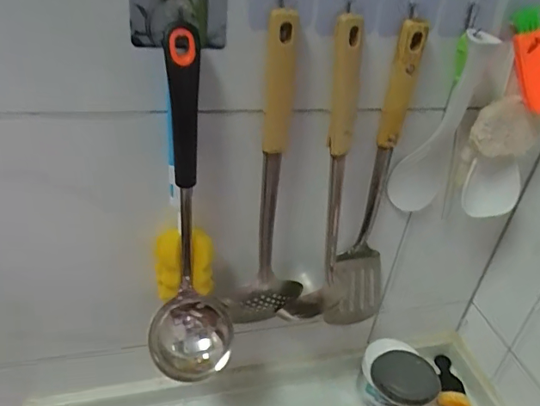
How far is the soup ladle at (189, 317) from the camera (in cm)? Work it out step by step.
Opposite edges: (189, 25), (189, 381)
Real span parallel to the image plane ≈ 31.6 cm
Apparent span = 381 − 25 = 356 px
Focal length ≈ 480 px
Distance = focal length × real span / apparent span = 480 × 31.6 / 356 = 42.6 cm
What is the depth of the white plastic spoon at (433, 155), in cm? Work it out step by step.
Opposite edges: (492, 35), (400, 209)
Real span parallel to the image plane ≈ 20.1 cm
Apparent span = √((492 − 400)² + (209 − 35)²) = 197 px
Distance = focal length × real span / apparent span = 480 × 20.1 / 197 = 49.0 cm
